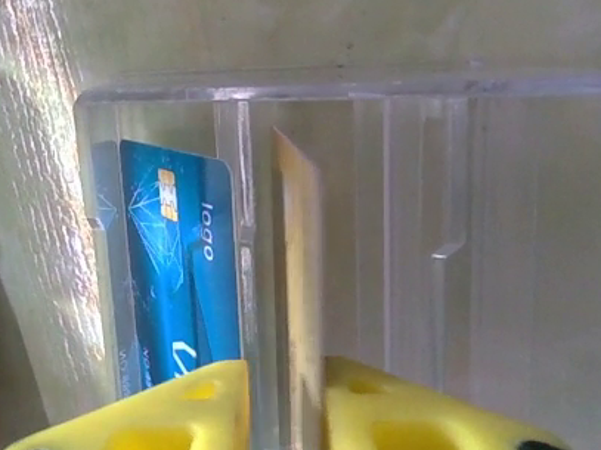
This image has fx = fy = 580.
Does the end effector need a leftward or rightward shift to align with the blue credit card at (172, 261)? left
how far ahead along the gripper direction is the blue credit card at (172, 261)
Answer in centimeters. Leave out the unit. 3.5
